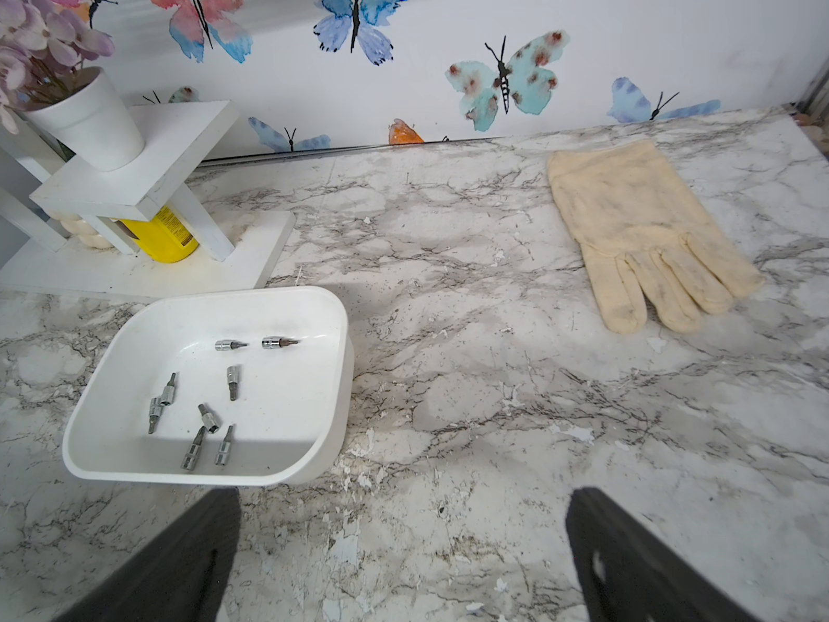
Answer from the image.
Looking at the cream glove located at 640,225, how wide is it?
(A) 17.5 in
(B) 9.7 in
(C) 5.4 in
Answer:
C
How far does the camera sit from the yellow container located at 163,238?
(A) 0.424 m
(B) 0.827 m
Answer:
A
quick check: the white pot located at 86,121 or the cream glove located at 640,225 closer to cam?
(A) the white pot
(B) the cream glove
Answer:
A
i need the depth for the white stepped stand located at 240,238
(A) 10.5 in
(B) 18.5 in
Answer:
B
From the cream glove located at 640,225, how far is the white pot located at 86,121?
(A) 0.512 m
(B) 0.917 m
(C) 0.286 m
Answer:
A
